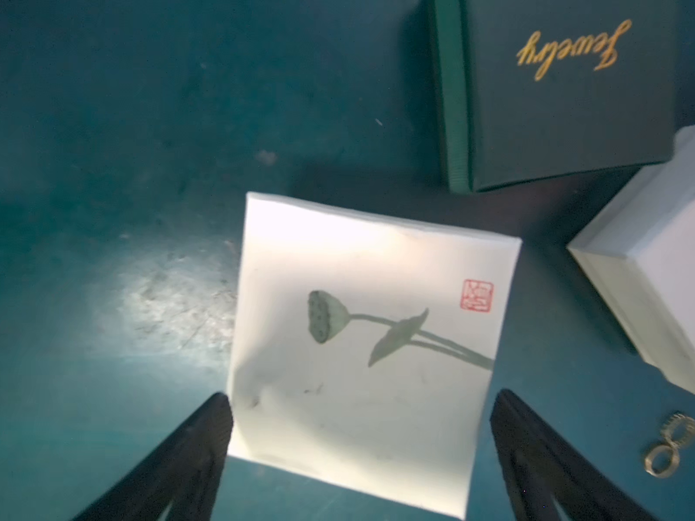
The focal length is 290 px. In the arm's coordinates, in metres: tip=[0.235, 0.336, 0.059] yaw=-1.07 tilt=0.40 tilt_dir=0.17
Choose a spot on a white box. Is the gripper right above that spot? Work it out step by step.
White box: at (356, 411)
Spot straight below the gripper: (355, 415)
Offset right in the image: about 0.000 m
Offset up in the image: about 0.001 m
Image right, in the arm's axes = (cos(yaw), sin(yaw)) = (cos(-1.07), sin(-1.07)) = (0.480, -0.877)
Image up, in the arm's axes = (-sin(yaw), cos(yaw)) = (0.877, 0.480)
Move = offset right * image right + offset up * image up = 0.000 * (0.480, -0.877) + 0.001 * (0.877, 0.480) = (0.001, 0.000) m
New position = tip + move = (0.235, 0.336) + (0.001, 0.000) = (0.236, 0.336) m
Length of the move = sqrt(0.001^2 + 0.000^2) = 0.001 m
Lined up (within 0.02 m)? 0.001 < 0.02, so yes
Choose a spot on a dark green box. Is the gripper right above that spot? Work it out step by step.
Dark green box: at (536, 116)
Spot straight below the gripper: (355, 415)
Offset right in the image: about 0.067 m
Offset up in the image: about 0.096 m
Image right, in the arm's axes = (cos(yaw), sin(yaw)) = (cos(-1.07), sin(-1.07)) = (0.480, -0.877)
Image up, in the arm's axes = (-sin(yaw), cos(yaw)) = (0.877, 0.480)
Move = offset right * image right + offset up * image up = 0.067 * (0.480, -0.877) + 0.096 * (0.877, 0.480) = (0.116, -0.013) m
New position = tip + move = (0.235, 0.336) + (0.116, -0.013) = (0.351, 0.323) m
Length of the move = sqrt(0.116^2 + (-0.013)^2) = 0.117 m
Lined up (within 0.02 m)? 0.117 >= 0.02, so no
